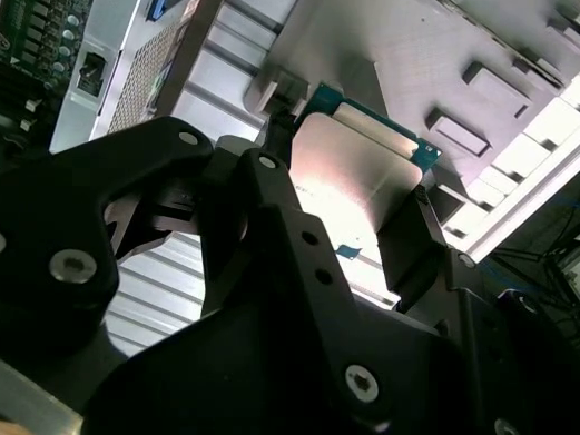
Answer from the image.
> The spot at 569,207 is how far from the camera?
Roughly 1346 mm
> hey which is further back, the spot at 171,70 or the spot at 143,171
The spot at 171,70
> Could you check if the spot at 59,81 is closer to the camera than 500 mm? Yes or no?
Yes
> In three-dimensional space, how far apart are the spot at 569,207 and the spot at 171,70?
Roughly 1395 mm
> Give me the depth of the spot at 392,21.
Roughly 323 mm
> Please report the distance between the lens and the spot at 424,357.
Roughly 84 mm
> Can you measure the spot at 424,357 to the spot at 143,171?
Roughly 69 mm
